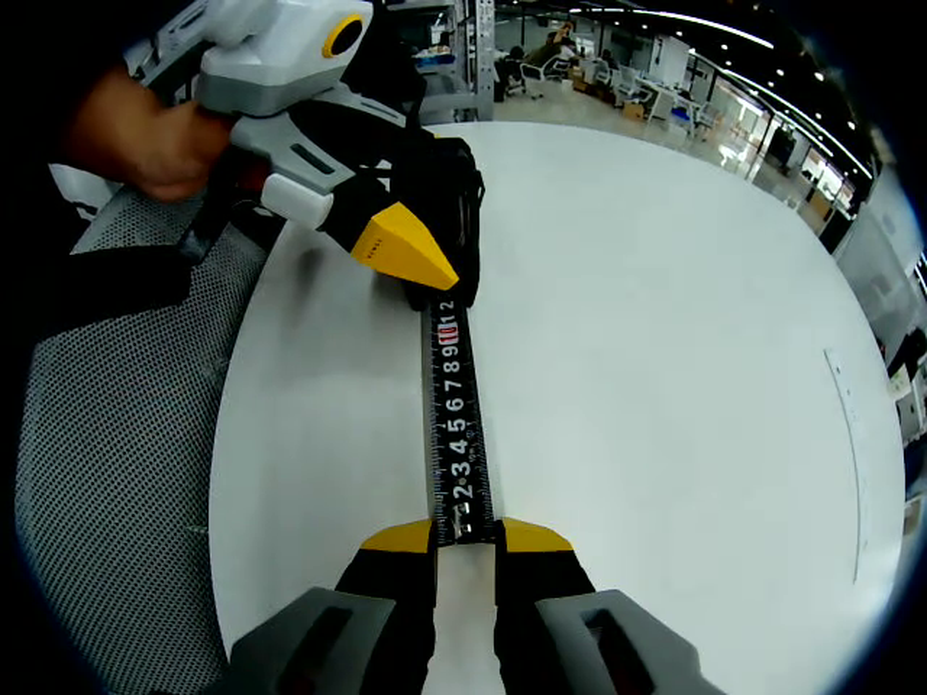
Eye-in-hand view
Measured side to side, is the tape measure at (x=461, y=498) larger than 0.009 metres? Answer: Yep
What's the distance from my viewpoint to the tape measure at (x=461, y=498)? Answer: 11.1 centimetres from the camera.
